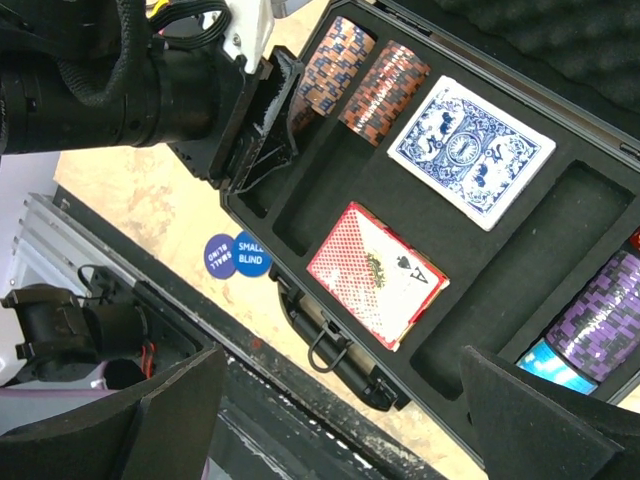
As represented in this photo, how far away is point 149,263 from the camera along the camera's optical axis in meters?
0.533

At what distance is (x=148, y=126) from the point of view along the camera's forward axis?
0.236m

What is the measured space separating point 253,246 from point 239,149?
0.556 ft

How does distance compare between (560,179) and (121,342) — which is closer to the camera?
(560,179)

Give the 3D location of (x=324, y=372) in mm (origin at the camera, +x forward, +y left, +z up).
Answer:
(370, -4, -113)

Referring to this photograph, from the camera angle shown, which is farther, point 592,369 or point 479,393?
point 592,369

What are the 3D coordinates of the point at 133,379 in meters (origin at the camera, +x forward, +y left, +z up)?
(0.521, 0.218, -0.164)

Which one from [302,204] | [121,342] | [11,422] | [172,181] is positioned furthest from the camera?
[11,422]

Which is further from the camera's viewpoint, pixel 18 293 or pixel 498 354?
pixel 18 293

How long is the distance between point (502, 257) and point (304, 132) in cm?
18.7

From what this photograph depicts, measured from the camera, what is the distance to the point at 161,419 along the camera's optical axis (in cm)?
9.5

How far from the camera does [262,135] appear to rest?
0.278 meters

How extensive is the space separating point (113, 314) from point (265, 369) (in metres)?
0.180

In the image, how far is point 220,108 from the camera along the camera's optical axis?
0.853ft

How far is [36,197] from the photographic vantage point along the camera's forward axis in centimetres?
66.2

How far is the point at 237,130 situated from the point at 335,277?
0.416ft

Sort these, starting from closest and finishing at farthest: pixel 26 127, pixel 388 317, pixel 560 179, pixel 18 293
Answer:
pixel 26 127
pixel 560 179
pixel 388 317
pixel 18 293

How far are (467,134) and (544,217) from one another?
0.075 metres

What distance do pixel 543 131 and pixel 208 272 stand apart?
1.161 feet

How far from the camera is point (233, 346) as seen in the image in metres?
0.463

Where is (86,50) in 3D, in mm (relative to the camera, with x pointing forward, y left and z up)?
(188, 98, 79)

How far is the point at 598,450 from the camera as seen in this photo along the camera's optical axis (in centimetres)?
6.2

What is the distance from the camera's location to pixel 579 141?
0.251 m
